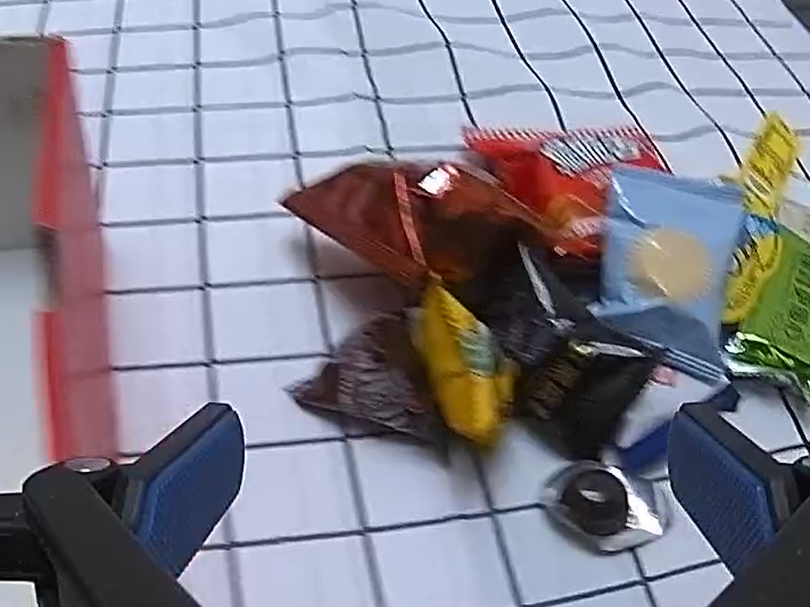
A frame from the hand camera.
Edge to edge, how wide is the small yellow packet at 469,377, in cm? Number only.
2.7
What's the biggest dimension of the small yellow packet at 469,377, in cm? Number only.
5.1
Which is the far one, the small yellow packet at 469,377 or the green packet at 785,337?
green packet
